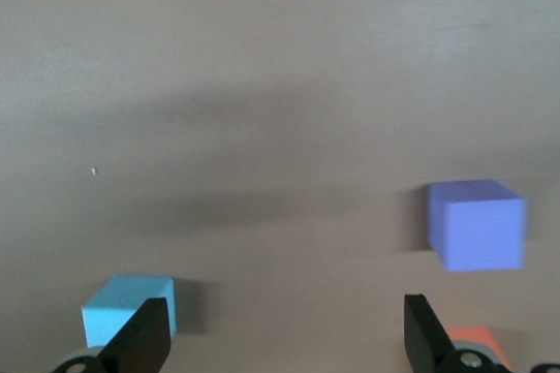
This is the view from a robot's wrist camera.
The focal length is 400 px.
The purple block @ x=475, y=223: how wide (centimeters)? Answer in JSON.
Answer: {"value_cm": 8.4}
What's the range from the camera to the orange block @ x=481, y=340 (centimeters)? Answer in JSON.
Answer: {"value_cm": 39.4}
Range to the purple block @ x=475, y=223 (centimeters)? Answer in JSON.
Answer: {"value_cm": 31.9}
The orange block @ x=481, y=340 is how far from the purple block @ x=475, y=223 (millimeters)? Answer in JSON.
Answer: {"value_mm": 153}
